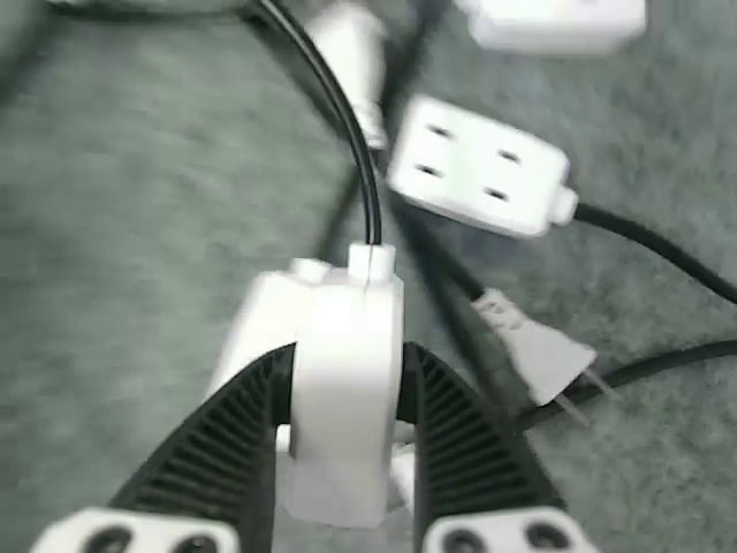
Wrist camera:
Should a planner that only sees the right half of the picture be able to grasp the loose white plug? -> yes
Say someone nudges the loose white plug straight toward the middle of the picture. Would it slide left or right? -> left
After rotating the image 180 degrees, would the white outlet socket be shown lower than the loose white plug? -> yes
